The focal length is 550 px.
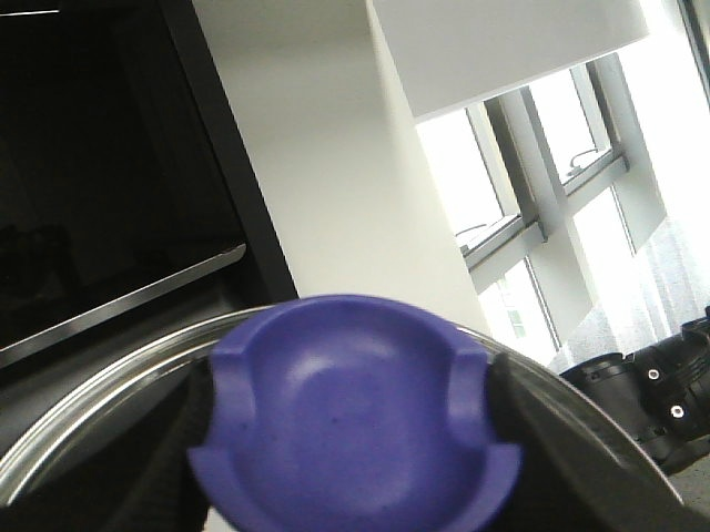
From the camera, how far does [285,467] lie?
0.097 m

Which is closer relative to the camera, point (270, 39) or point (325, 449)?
point (325, 449)

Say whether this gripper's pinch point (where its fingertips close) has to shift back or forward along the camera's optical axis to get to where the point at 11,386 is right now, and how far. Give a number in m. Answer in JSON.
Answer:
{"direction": "forward", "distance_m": 0.303}

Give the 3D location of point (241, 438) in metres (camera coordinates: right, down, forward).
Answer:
(-0.020, 0.034, 0.095)

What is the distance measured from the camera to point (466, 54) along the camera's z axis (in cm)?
118.5

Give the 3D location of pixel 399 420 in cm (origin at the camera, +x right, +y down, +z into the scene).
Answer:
(0.9, 3.4, 10.6)

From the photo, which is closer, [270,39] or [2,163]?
[2,163]

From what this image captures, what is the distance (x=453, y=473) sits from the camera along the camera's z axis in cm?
9.7

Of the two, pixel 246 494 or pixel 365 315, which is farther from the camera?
pixel 365 315

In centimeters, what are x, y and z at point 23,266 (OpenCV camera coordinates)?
(-25.7, 1.7, 42.8)

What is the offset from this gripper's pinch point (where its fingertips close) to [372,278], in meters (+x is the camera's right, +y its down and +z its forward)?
(0.022, 0.013, 0.603)

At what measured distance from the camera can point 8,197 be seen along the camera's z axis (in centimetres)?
43.1

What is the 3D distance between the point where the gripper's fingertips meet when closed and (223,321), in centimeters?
10.2

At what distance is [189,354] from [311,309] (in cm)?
8.3

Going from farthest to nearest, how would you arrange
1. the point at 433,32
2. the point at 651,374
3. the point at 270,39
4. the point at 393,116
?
the point at 433,32, the point at 393,116, the point at 270,39, the point at 651,374

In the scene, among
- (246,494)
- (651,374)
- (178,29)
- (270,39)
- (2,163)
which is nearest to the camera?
(246,494)

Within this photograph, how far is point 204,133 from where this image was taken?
1.613ft

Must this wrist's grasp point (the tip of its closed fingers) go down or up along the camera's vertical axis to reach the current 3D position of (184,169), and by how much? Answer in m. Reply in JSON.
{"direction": "up", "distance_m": 0.103}

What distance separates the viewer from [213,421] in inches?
3.70

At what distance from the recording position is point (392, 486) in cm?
9.9

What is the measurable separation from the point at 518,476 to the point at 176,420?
5.9 centimetres

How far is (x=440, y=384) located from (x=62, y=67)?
0.479 meters

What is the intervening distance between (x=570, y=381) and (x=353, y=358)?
24.9 centimetres

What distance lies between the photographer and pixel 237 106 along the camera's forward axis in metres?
0.606

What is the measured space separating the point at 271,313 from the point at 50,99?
44.1 cm

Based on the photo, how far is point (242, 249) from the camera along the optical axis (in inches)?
20.29
